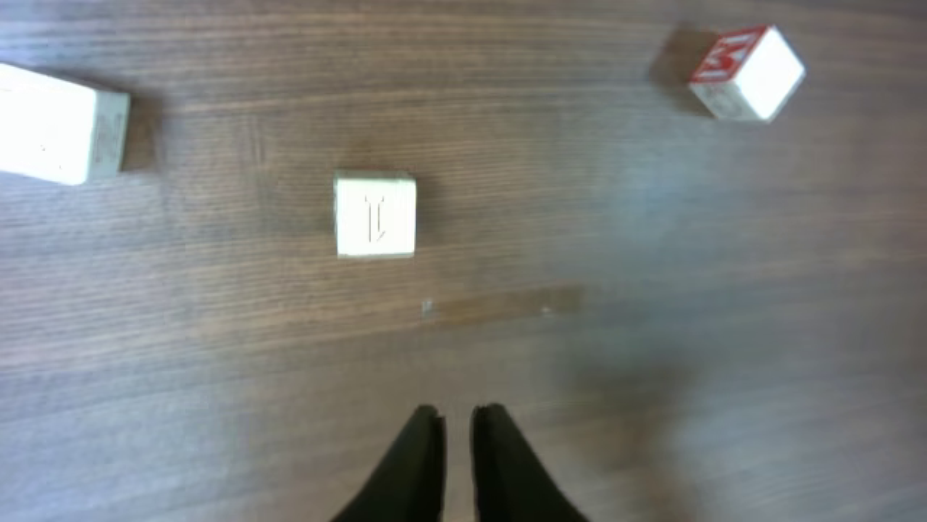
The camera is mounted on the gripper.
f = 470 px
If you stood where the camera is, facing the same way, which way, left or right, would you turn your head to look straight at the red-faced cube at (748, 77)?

right

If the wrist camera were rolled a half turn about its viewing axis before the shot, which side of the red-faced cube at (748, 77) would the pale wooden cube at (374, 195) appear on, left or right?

right

